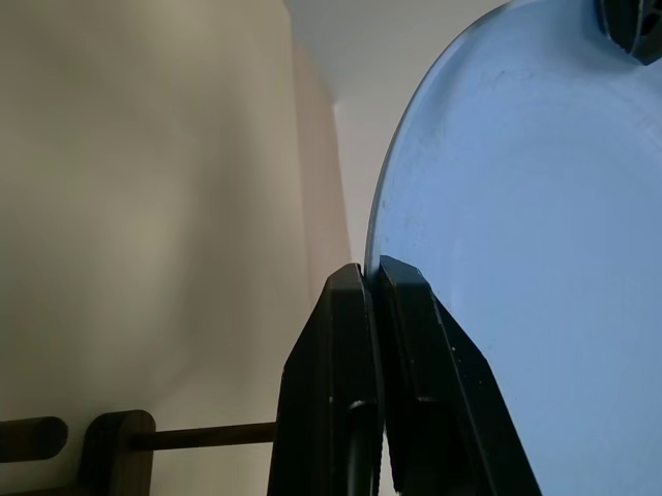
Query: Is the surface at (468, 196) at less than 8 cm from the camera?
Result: no
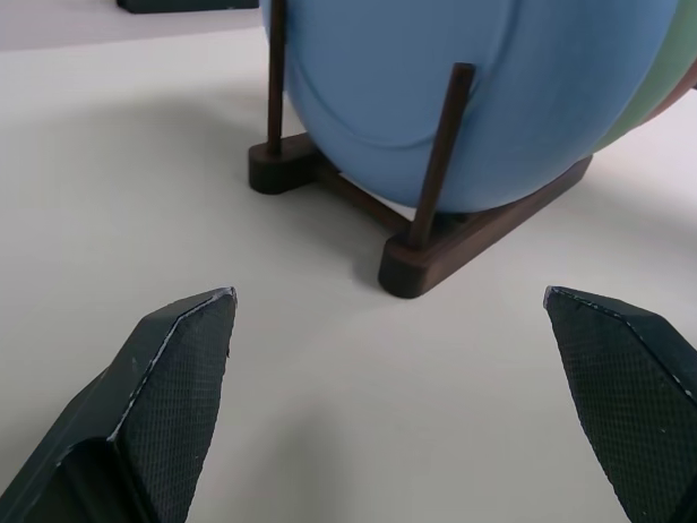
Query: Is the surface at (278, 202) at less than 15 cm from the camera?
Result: no
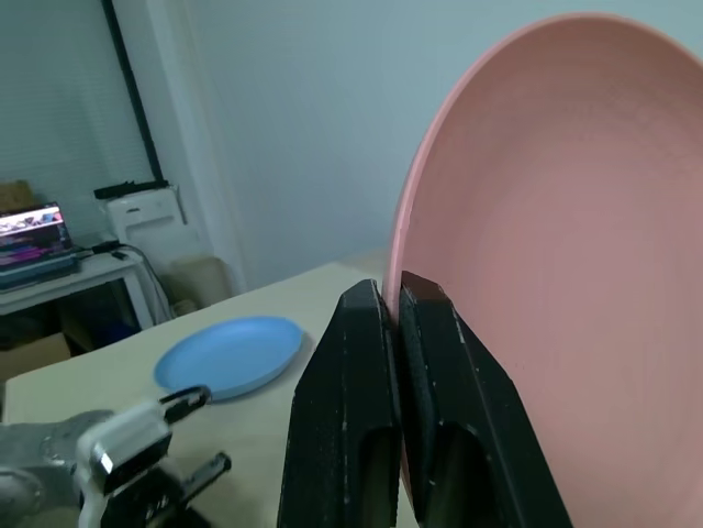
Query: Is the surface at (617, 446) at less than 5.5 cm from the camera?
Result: no
